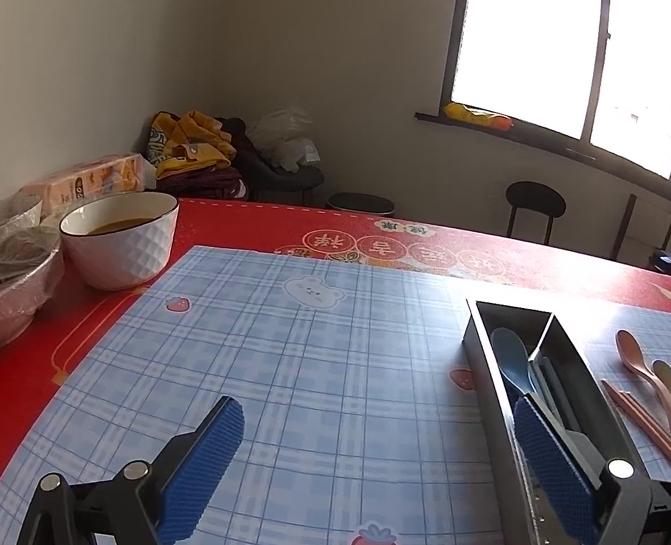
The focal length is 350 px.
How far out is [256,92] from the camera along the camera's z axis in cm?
116.4

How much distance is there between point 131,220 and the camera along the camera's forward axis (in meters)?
0.393

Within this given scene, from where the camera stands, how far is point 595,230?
48.18 inches

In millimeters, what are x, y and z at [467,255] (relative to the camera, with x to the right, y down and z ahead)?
(194, -27, 491)

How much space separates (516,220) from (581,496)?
1366 mm

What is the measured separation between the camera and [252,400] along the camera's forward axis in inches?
8.73

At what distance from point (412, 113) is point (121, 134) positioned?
0.949 meters

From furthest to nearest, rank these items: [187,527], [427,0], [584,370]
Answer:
[427,0]
[584,370]
[187,527]

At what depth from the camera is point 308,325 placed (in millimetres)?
305

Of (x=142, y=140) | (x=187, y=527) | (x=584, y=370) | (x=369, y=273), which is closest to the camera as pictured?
(x=187, y=527)

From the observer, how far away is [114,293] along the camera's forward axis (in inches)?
12.64

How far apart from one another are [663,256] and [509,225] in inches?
28.53

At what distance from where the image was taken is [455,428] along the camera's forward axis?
209mm

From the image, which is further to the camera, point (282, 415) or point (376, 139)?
point (376, 139)

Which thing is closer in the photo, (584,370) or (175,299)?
(584,370)

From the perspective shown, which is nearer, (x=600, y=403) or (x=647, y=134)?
(x=600, y=403)

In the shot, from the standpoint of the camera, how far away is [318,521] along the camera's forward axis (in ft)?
0.484

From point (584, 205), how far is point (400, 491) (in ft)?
4.908

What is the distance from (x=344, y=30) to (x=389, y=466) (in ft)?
4.324

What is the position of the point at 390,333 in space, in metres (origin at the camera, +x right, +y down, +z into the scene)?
(0.049, 0.054, 0.304)

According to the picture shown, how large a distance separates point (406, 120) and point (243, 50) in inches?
26.64

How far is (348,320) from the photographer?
31.8 centimetres

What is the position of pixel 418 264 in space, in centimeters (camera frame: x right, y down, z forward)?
(10.7, -1.1, 44.3)
